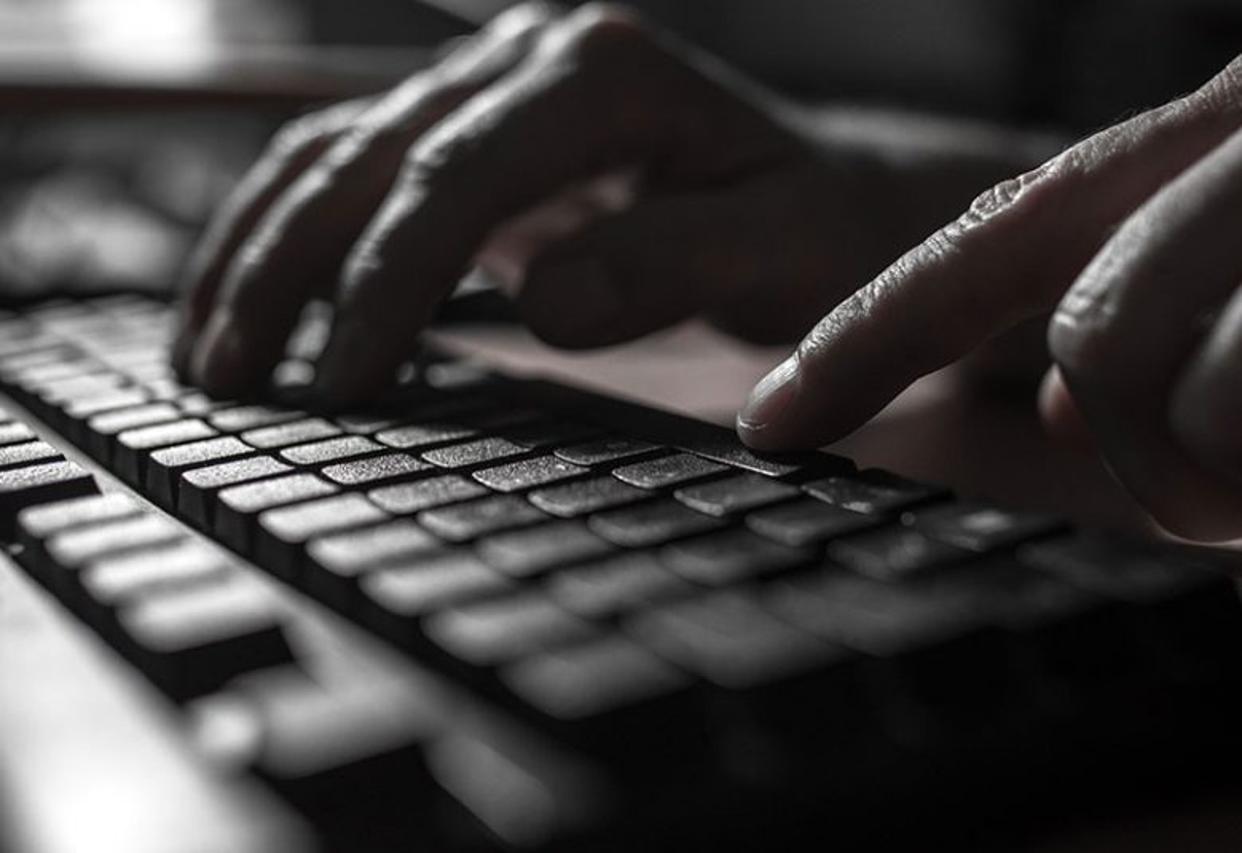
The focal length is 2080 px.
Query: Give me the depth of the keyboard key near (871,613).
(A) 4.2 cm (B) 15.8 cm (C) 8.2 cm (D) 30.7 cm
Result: B
